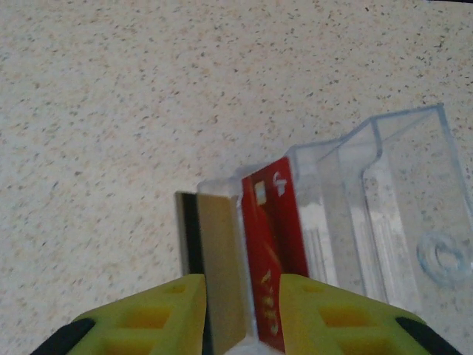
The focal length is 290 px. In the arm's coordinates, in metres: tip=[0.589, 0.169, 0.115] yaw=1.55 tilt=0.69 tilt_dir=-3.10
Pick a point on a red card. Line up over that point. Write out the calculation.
Red card: pixel (270, 222)
Spot straight below the gripper: (248, 272)
Error right in the image ≈ 0.011 m
Error up in the image ≈ 0.025 m
Image right, in the arm's axes = (cos(yaw), sin(yaw)) = (cos(1.55), sin(1.55)) = (0.021, 1.000)
Image up, in the arm's axes = (-sin(yaw), cos(yaw)) = (-1.000, 0.021)
Move = error right · image right + error up · image up = 0.011 · (0.021, 1.000) + 0.025 · (-1.000, 0.021) = (-0.025, 0.012) m
New position = tip + move = (0.589, 0.169) + (-0.025, 0.012) = (0.564, 0.181) m
Distance to move = √((-0.025)² + 0.012²) = 0.028 m
Lined up before moving (within 0.02 m)? 0.028 ≥ 0.02, so no
